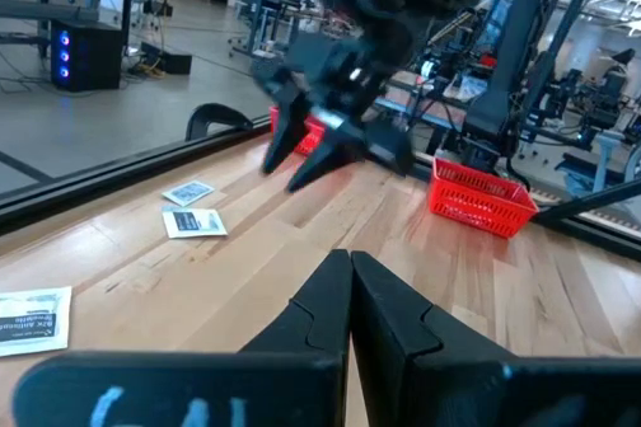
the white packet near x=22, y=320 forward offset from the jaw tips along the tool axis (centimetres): 12.8
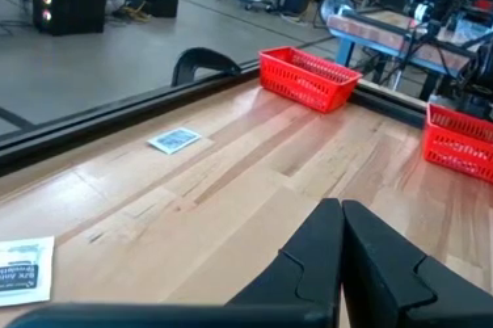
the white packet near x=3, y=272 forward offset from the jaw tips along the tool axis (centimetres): 12.8
